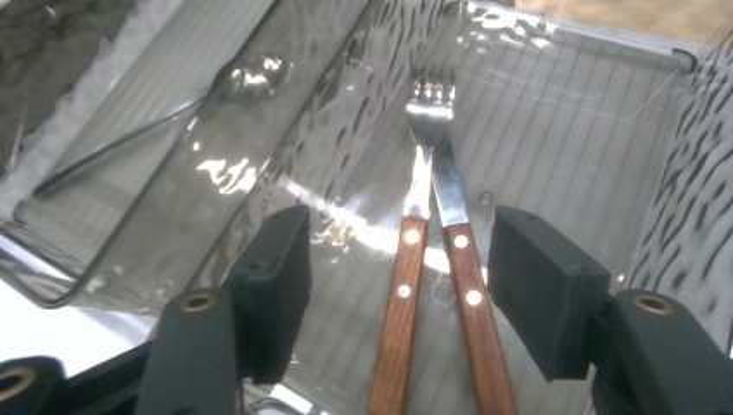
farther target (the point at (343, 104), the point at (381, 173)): The point at (381, 173).
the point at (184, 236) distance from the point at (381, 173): 10.7 centimetres.
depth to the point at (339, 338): 18.7 centimetres.
